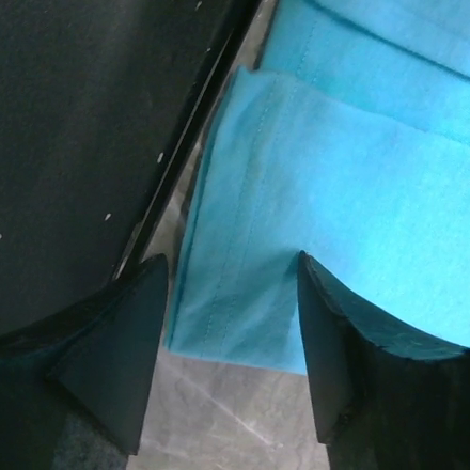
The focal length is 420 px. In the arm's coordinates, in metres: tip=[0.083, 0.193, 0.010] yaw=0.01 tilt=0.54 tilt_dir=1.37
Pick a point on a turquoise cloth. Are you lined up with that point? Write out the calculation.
Turquoise cloth: pixel (419, 168)
Going straight down, the gripper lands at: (229, 260)
Error right in the image ~ 0.068 m
Error up in the image ~ 0.031 m
Image right, in the arm's axes = (cos(yaw), sin(yaw)) = (cos(0.01), sin(0.01)) = (1.000, 0.010)
Image up, in the arm's axes = (-sin(yaw), cos(yaw)) = (-0.010, 1.000)
Move = error right * image right + error up * image up = 0.068 * (1.000, 0.010) + 0.031 * (-0.010, 1.000) = (0.068, 0.032) m
Target = tip + move = (0.083, 0.193) + (0.068, 0.032) = (0.151, 0.225) m
Length of the move = sqrt(0.068**2 + 0.032**2) = 0.075 m
Lined up (within 0.02 m)? 0.075 >= 0.02, so no
